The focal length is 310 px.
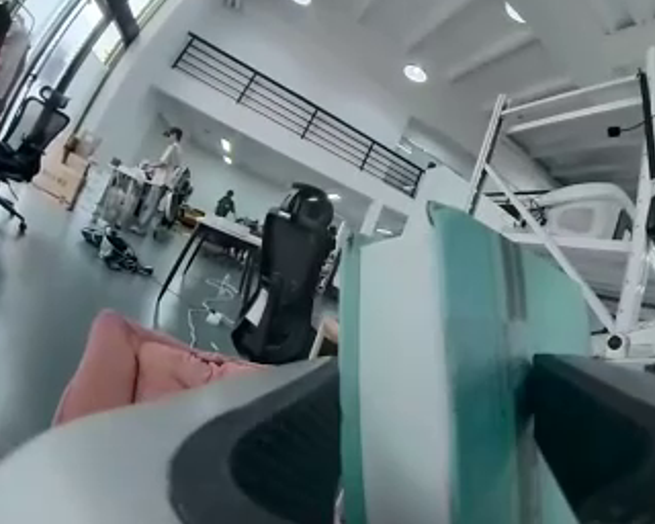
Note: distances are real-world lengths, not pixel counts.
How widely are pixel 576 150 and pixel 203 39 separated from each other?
6.88m

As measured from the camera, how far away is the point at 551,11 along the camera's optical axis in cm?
90.8

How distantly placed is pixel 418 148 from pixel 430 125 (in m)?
0.68

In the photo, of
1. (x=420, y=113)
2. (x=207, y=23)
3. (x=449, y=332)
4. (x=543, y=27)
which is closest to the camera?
(x=449, y=332)

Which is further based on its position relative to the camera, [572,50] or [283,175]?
[283,175]

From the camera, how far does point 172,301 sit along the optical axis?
9.941 ft

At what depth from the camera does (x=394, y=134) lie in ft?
21.63

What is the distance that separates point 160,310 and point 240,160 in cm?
485.9

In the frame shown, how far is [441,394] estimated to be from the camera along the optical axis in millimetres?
70

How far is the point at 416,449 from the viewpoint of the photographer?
0.241 ft

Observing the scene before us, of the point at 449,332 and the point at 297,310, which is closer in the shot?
the point at 449,332

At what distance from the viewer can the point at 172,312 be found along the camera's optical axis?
9.333 ft

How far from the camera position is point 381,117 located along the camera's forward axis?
649.3 cm

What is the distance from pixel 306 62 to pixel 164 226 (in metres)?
4.23

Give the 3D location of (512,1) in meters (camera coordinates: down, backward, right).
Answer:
(-1.286, -0.985, 0.817)

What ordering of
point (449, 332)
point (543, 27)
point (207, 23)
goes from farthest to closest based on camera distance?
point (207, 23) → point (543, 27) → point (449, 332)

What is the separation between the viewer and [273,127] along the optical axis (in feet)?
19.73

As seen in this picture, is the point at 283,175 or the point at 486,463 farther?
the point at 283,175

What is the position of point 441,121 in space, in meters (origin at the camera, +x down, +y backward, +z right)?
(-3.284, -6.386, 2.520)

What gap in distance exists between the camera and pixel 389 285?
0.08 meters

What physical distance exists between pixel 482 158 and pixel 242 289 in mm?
3409

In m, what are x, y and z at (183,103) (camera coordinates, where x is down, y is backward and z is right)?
(-2.819, -5.554, -2.902)

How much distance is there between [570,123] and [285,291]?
4.482 feet
